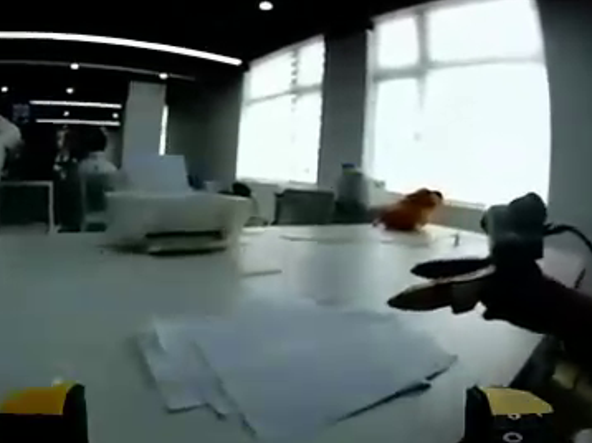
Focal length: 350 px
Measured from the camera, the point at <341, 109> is 3.42 m away.
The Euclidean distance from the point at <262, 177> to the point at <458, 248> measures 3.50 m.
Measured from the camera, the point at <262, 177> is 4.59 m away.
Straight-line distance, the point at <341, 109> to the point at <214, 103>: 3.06 m.
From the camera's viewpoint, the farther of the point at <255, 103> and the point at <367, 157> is the point at <255, 103>.
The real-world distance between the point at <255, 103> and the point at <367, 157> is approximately 2.23 m.
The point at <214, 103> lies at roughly 5.68 m from the camera.
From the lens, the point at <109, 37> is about 3.29 m away.
